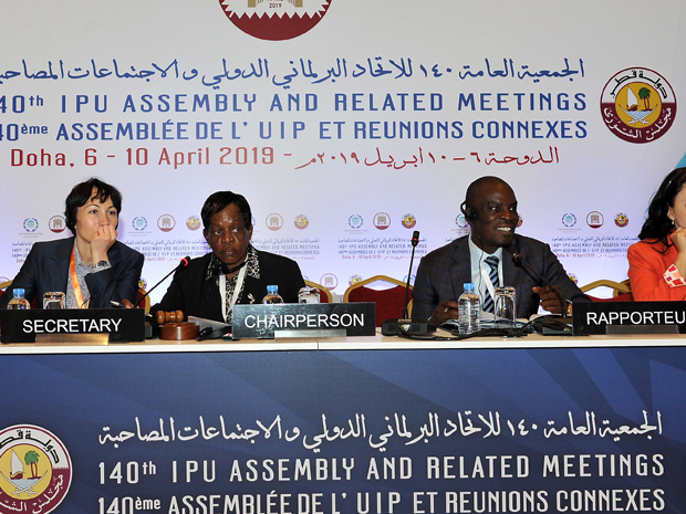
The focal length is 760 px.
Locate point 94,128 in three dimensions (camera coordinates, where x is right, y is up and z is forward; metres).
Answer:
(-1.34, 0.69, 3.96)

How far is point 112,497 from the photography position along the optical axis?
2019 millimetres

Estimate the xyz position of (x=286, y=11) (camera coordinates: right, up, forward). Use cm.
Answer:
(-31, 133, 404)

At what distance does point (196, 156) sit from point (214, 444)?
228cm

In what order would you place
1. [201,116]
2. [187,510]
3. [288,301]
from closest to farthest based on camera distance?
[187,510] < [288,301] < [201,116]

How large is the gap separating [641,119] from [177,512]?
3.31 meters

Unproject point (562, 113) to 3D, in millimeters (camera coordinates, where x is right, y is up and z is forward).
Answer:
(1180, 779, 4170)

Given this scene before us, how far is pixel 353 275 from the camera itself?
163 inches

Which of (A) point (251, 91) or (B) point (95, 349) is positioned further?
(A) point (251, 91)

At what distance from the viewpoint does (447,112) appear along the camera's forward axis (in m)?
4.14

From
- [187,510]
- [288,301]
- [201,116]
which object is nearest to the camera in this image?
[187,510]

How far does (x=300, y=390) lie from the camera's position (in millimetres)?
2097

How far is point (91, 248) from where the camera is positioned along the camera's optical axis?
3289 mm

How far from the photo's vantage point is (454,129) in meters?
4.15

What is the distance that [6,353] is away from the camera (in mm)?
2032

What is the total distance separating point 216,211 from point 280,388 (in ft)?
4.41

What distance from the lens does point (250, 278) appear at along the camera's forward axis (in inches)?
130

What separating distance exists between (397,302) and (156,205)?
55.2 inches

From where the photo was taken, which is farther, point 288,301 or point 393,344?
point 288,301

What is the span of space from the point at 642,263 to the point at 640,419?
1262 millimetres

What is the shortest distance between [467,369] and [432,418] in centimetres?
17

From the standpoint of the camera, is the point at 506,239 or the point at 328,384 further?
the point at 506,239

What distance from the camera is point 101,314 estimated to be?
85.0 inches
